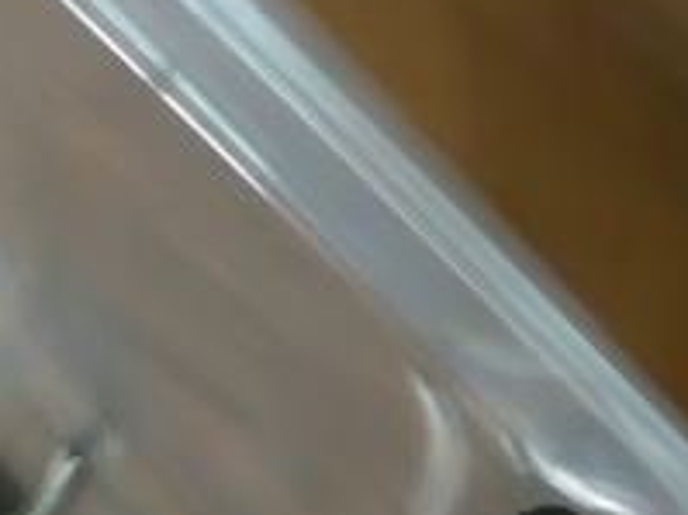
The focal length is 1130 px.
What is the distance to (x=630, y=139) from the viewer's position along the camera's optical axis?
31.8 centimetres

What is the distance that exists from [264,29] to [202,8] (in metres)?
0.017

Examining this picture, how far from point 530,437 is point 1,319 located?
5.71 inches

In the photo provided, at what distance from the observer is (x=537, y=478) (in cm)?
31.9

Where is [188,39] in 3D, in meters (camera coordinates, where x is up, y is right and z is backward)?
(0.057, -0.041, -0.290)

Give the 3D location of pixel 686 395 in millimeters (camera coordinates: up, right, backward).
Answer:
(-37, 90, -327)

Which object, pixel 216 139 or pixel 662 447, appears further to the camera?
pixel 662 447

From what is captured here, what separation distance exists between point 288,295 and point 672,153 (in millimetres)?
111

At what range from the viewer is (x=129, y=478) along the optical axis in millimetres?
295

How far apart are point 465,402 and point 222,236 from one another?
0.079 metres

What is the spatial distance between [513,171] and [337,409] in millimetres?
79

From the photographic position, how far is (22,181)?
28.4 centimetres

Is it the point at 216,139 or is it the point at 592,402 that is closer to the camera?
the point at 216,139

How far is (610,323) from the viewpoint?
32.1 cm

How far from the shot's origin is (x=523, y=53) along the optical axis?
310mm

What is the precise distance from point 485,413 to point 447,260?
0.139ft

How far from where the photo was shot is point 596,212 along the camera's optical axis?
0.318 meters

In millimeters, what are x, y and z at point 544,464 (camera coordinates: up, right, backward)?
(-55, 52, -320)

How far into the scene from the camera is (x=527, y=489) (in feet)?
1.047

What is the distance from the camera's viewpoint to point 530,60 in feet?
1.019
